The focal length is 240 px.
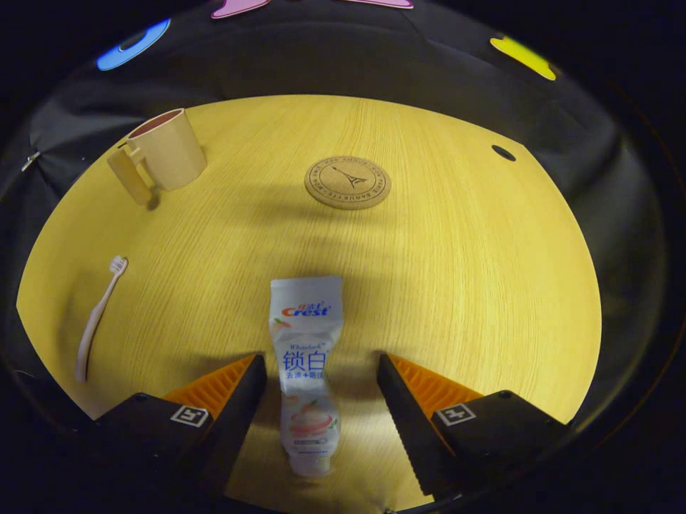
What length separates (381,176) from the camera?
0.244 meters

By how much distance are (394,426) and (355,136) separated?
378 millimetres

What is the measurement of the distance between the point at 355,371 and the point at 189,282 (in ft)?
0.506

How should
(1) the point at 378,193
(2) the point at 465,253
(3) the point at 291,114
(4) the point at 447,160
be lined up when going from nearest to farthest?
(2) the point at 465,253 < (1) the point at 378,193 < (4) the point at 447,160 < (3) the point at 291,114

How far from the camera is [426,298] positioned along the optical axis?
17.2cm

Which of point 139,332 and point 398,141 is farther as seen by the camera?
point 398,141

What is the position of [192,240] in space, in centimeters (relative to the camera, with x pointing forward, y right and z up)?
(18.3, -14.0, 1.9)

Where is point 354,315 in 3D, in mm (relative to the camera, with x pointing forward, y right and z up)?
(160, 9, -47)

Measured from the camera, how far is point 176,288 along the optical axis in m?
0.157

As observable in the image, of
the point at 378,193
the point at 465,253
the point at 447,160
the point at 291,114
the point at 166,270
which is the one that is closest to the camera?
the point at 166,270

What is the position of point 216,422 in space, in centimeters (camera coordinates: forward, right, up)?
(5.9, -4.9, -7.6)

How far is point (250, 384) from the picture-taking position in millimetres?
105

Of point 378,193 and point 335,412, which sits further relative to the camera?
point 378,193

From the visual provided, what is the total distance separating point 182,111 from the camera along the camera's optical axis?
155 mm

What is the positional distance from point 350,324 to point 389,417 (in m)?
0.085

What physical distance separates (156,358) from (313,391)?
0.133m

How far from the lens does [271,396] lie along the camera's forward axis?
123 millimetres

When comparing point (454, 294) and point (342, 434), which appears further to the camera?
point (454, 294)

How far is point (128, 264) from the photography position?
16.1cm

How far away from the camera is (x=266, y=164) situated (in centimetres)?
24.7

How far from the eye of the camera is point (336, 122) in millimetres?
321

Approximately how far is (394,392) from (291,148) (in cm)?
31.1

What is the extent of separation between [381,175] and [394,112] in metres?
0.261
